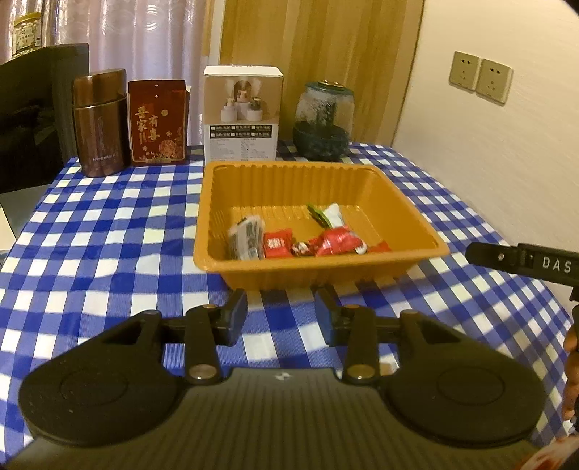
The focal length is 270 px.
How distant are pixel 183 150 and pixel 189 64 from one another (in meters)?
0.964

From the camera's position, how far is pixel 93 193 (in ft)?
1.240

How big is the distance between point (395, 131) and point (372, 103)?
0.429 ft

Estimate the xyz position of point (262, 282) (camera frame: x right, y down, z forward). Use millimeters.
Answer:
(-20, 54, 268)

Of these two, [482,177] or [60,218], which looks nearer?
[60,218]

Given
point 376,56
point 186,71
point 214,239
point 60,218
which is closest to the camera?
point 214,239

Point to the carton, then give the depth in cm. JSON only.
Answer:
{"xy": [242, 108], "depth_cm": 42.5}

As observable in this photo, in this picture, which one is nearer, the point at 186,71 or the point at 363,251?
the point at 363,251

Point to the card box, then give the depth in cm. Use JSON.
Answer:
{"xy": [157, 122], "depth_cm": 42.5}

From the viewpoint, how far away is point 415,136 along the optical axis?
652 mm

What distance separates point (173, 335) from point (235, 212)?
314mm

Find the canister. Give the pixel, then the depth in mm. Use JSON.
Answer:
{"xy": [99, 122], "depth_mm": 368}

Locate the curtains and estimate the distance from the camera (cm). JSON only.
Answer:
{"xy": [126, 32], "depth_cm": 90.1}

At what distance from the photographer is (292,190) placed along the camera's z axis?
41.0cm

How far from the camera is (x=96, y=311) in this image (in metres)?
0.219

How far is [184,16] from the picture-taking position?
0.936m

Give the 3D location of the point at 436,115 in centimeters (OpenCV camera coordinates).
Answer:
(39.3, -29.0, 56.3)

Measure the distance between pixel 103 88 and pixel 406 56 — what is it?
72.5 cm

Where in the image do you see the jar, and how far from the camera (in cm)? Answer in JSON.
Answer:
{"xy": [323, 119], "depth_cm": 50.4}

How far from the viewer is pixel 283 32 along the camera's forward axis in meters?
0.469

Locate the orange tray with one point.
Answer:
(362,267)

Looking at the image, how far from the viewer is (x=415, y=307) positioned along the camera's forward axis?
28.2 cm

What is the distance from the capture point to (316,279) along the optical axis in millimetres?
280
